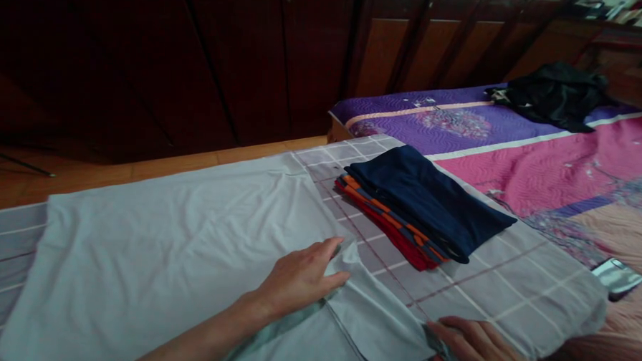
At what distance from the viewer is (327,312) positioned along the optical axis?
0.899 feet

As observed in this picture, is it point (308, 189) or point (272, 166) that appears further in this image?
point (272, 166)

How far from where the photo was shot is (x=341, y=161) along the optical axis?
51.4 cm

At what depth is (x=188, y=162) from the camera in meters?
1.54

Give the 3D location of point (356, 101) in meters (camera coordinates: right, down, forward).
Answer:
(0.176, -0.525, 1.135)

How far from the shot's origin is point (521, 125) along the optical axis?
1059mm

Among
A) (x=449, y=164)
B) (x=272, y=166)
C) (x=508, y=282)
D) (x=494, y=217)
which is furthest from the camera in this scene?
(x=449, y=164)

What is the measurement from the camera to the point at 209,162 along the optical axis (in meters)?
1.53

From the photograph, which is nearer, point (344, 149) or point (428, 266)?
point (428, 266)

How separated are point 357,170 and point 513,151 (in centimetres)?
87.4

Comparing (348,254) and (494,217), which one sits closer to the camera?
(348,254)

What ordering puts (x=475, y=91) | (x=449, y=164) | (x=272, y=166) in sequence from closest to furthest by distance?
(x=272, y=166)
(x=449, y=164)
(x=475, y=91)

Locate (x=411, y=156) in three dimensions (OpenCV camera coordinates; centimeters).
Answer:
(18.1, -6.4, 44.5)

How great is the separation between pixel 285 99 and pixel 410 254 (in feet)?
4.62

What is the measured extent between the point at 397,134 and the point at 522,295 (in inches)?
30.69

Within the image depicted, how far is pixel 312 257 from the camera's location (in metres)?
0.26

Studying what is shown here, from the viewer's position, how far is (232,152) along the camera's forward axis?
5.275ft

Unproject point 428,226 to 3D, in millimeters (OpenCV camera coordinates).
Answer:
(158, 89, 321)

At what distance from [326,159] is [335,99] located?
1.20 metres

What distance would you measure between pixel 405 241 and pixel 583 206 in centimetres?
80.1

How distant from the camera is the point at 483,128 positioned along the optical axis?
100.5 cm

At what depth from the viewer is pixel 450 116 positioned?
106.9 centimetres

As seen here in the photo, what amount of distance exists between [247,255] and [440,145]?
87.1 cm
